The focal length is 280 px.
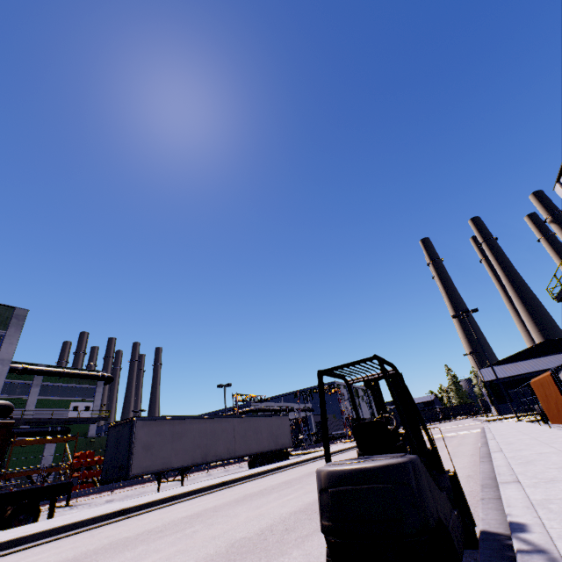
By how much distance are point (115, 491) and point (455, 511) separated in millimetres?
22997

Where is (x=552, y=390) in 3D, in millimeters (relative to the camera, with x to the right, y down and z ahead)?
(10700, 4304, 11062)

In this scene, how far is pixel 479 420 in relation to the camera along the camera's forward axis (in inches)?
1994

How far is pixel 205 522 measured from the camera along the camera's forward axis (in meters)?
7.07

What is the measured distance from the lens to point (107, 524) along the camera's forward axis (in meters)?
8.91

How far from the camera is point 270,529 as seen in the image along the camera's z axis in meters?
5.60

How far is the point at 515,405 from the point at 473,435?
40.9 metres

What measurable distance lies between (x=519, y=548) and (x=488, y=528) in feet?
5.11

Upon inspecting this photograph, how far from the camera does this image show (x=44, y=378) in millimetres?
37969

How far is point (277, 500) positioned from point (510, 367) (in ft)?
190

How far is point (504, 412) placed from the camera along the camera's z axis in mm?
49219

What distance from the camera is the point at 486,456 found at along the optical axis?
9852mm

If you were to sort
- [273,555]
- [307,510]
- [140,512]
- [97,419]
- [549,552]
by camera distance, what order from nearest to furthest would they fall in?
[549,552] < [273,555] < [307,510] < [140,512] < [97,419]

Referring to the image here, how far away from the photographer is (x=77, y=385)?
40906mm

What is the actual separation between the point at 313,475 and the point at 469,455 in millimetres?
6501

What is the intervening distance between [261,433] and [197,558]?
64.9 feet

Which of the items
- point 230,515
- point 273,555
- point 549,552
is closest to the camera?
point 549,552

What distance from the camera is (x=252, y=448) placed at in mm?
21469

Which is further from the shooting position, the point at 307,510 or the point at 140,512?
the point at 140,512

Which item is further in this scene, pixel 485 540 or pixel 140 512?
pixel 140 512

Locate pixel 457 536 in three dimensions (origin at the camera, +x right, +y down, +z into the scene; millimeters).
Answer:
(1824, 2629, 2896)

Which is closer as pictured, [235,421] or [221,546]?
[221,546]

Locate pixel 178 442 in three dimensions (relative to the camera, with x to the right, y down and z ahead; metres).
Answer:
(-6.15, 9.69, 16.91)
